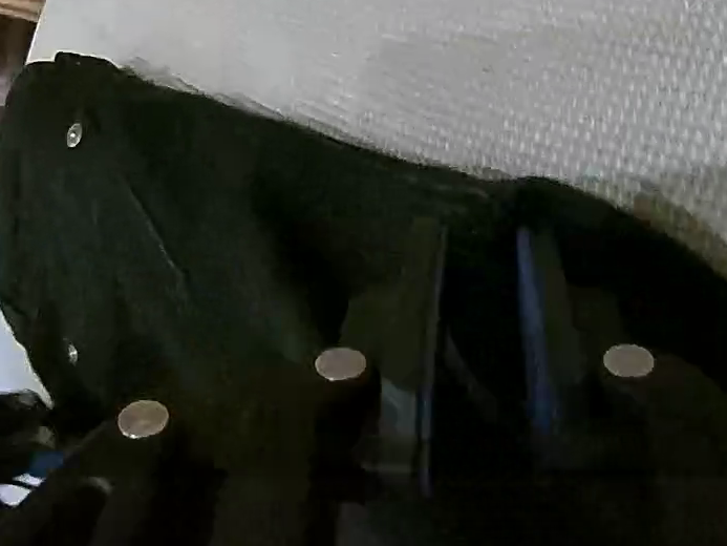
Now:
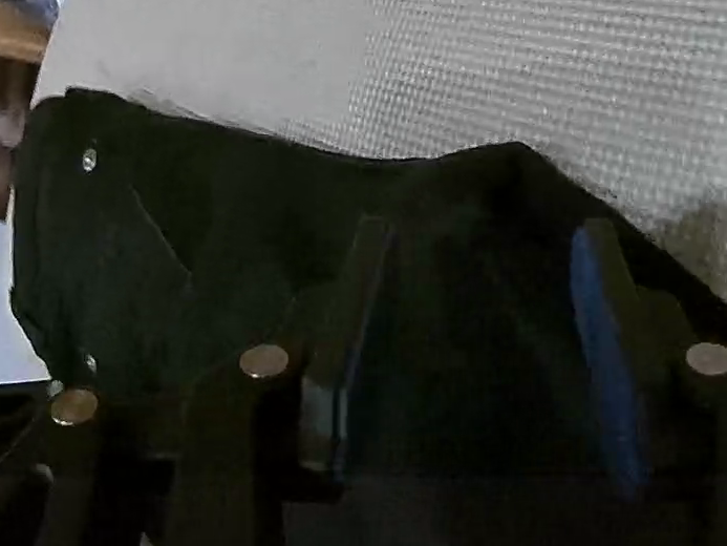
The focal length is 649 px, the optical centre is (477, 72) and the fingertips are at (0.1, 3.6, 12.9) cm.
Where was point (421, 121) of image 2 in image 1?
[424, 88]
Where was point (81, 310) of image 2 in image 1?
[64, 295]
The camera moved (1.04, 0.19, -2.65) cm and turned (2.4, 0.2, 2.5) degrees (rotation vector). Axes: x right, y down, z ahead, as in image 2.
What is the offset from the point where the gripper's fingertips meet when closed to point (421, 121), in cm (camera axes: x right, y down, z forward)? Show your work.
Same point in image 1: (424, 88)
Lens distortion: small
Without the rotation = (424, 88) rotated by (-2.4, -0.2, -2.5) degrees = (423, 118)
Parallax in y = 118 - 121 = -3 px, too small to triangulate
Depth ≈ 19.6 cm
Right of the camera = (x - centre x) × depth / focal length = (421 - 477) × 19.6 / 649 = -1.7 cm
Down from the camera = (y - centre y) × depth / focal length = (121 - 72) × 19.6 / 649 = 1.5 cm
Offset = (right, down, depth) - fingertips = (-1.7, 1.5, 19.6) - (0.1, 3.6, 12.9) = (-1.8, -2.1, 6.7) cm
Would closing now pinch that exact spot? no
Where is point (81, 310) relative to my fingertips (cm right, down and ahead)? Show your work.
Same point in image 1: (64, 295)
Lens distortion: significant, but it mostly cancels in the depth
Without the rotation = (64, 295) rotated by (-2.4, -0.2, -2.5) degrees = (65, 345)
Parallax in y = 345 - 310 = 35 px
Pixels from centre = 345 - 72 = 273 px
Depth = (focal length × move down - pixels from centre × move ahead) / parallax = (649 × 0.19 - 273 × (-2.65)) / 35 = (123.31 - (-723.45)) / 35 = 846.76 / 35 = 24.2 cm
Right of the camera ≈ -18.1 cm
Down from the camera ≈ 10.9 cm
Offset = (right, down, depth) - fingertips = (-18.1, 10.9, 24.2) - (0.1, 3.6, 12.9) = (-18.2, 7.3, 11.3) cm
Would closing now pinch that exact spot? no
